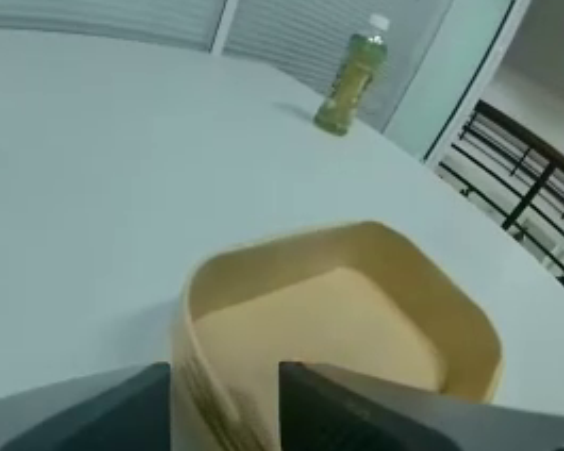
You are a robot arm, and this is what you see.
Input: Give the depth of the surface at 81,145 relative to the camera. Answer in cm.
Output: 24.6 centimeters.
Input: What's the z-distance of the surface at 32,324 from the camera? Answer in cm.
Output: 12.4 centimeters.
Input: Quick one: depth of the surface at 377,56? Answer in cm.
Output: 48.7 centimeters.
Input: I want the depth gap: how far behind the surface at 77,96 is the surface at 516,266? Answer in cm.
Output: 15.6 centimeters.
